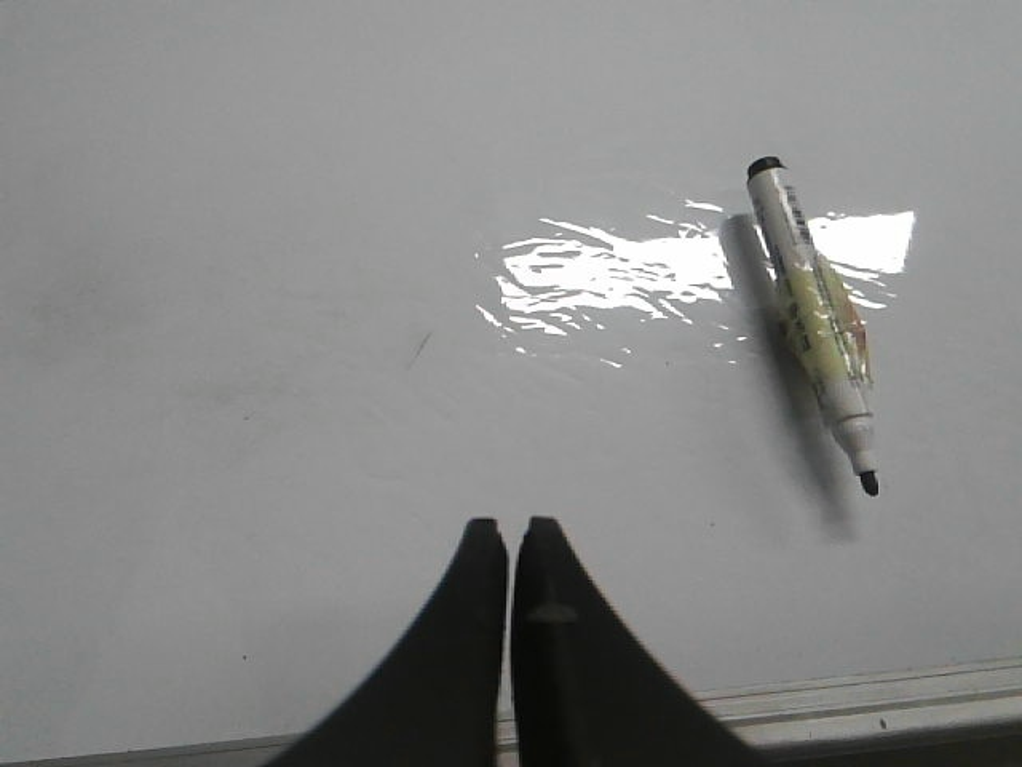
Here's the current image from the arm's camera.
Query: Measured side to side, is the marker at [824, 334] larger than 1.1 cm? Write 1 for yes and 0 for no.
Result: 1
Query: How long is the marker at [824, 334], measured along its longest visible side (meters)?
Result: About 0.109 m.
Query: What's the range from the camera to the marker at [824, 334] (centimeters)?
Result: About 27.6 cm.
